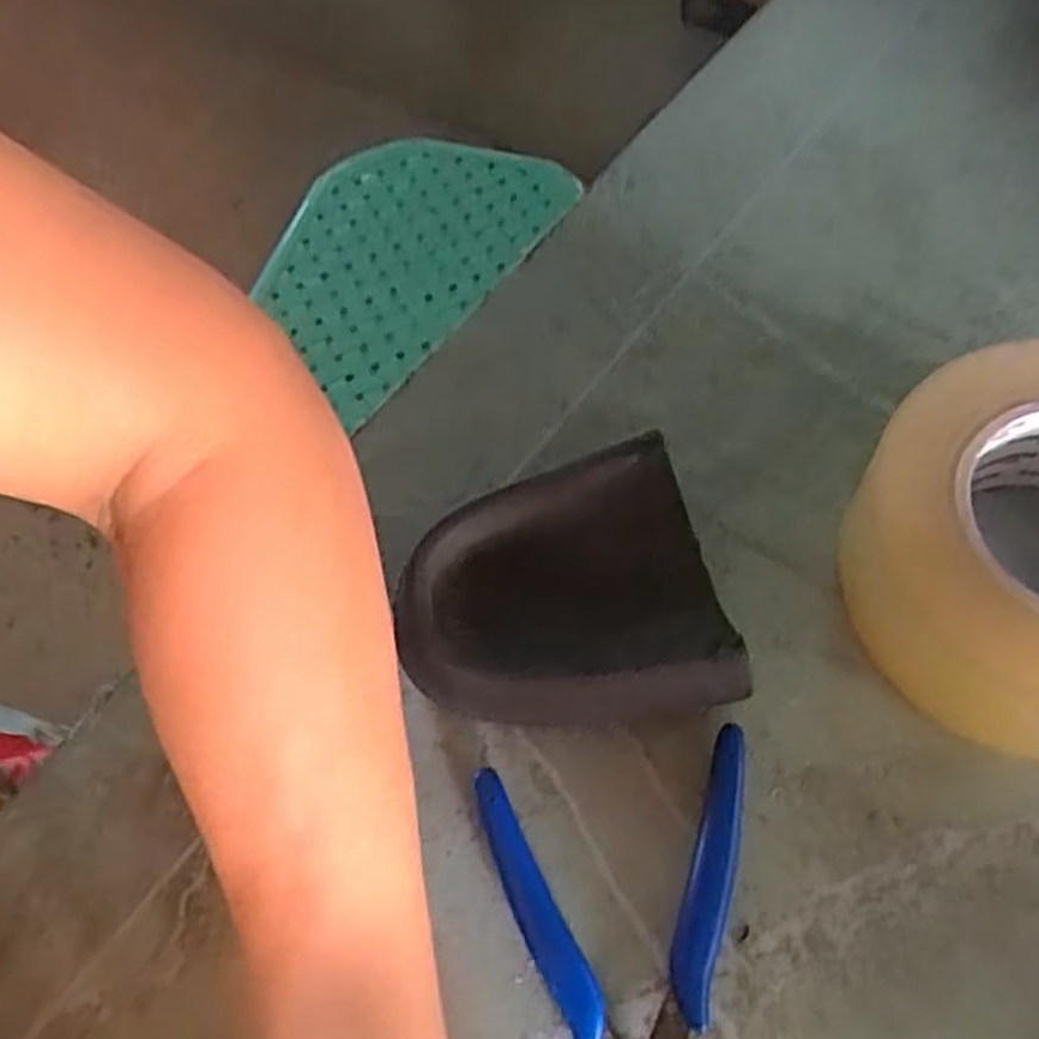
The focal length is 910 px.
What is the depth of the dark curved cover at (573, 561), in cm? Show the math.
Opposite edges: (402, 668), (702, 554)
Actual size ≈ 11.2 cm
Size in pixels = √((702 - 402)² + (668 - 554)²) = 321 px
Distance from the camera = focal length × actual size / size in pixels = 910 × 11.2 / 321 = 31.8 cm
